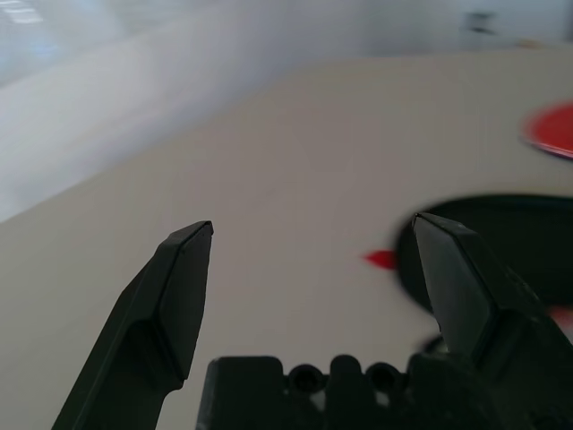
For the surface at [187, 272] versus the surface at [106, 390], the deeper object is the surface at [187, 272].
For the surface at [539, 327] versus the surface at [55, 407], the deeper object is the surface at [55, 407].
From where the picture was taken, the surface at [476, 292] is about 8.0 centimeters away.
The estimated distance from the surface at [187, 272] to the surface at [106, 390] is 3.8 centimeters.
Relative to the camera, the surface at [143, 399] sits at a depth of 7.9 centimeters.
